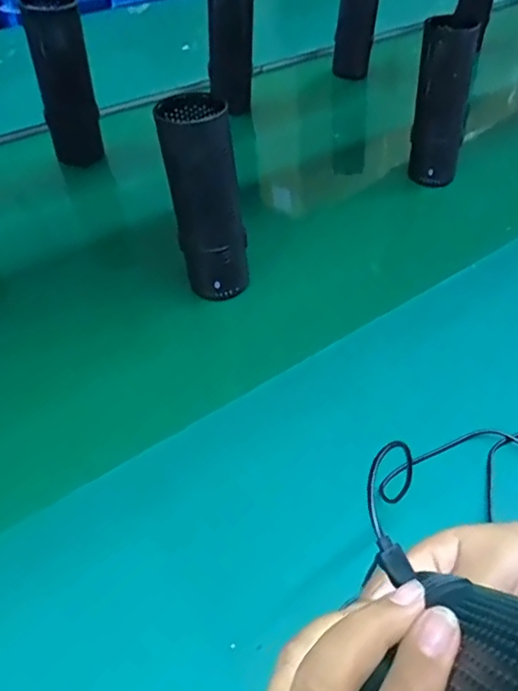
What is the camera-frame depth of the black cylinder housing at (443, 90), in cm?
63.6
